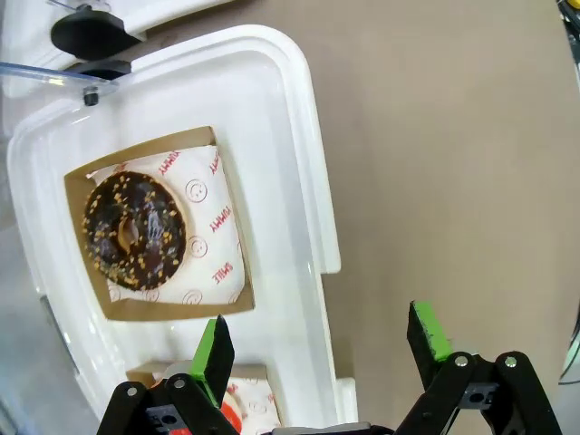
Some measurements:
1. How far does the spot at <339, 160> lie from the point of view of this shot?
Depth: 0.245 m.
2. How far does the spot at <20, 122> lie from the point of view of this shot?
Depth: 0.224 m.
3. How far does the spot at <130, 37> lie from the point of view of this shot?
Depth: 0.212 m.
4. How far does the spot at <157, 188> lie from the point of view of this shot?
Depth: 0.236 m.
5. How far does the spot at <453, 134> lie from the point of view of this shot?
Depth: 0.241 m.
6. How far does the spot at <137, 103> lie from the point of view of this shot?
Depth: 0.226 m.
